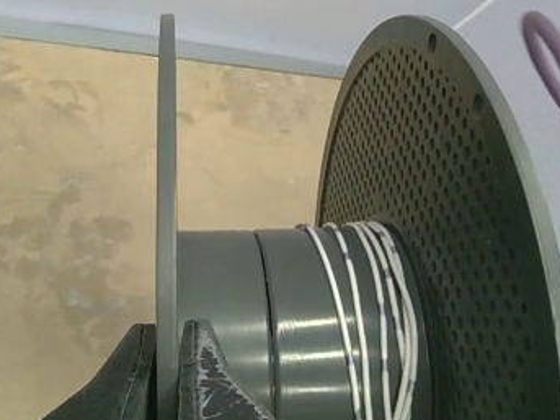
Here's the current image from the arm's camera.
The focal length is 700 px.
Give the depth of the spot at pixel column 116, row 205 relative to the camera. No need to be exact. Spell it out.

Fifty-eight centimetres.

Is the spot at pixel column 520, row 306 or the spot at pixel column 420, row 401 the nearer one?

The spot at pixel column 520, row 306.

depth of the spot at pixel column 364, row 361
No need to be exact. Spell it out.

Seventeen centimetres.

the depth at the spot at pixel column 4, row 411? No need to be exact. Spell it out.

Forty-four centimetres.

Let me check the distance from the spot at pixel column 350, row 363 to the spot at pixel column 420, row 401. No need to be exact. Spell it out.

Two centimetres.

